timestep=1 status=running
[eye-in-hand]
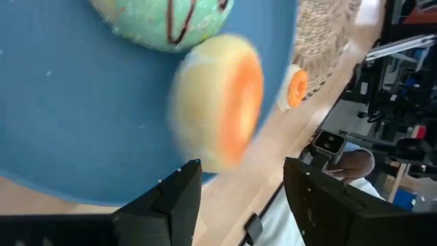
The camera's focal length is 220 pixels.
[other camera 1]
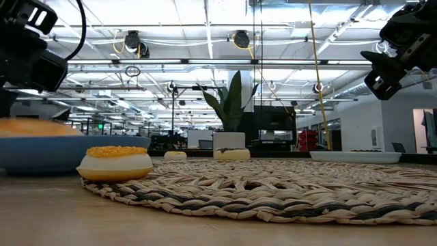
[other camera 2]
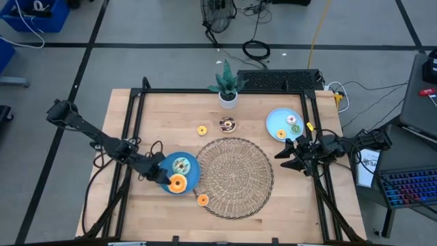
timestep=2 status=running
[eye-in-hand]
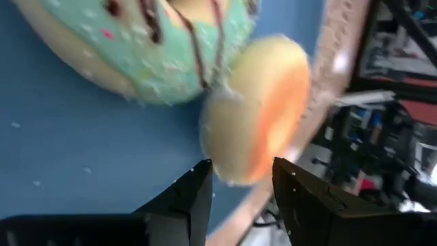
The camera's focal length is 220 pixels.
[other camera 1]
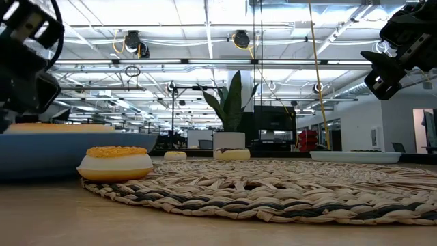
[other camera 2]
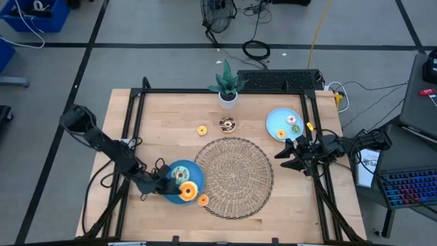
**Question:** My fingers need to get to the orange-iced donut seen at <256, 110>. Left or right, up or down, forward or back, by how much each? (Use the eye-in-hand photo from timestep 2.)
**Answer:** right 0.006 metres, up 0.027 metres and forward 0.001 metres

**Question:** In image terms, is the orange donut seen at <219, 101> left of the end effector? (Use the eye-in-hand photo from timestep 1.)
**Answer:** yes

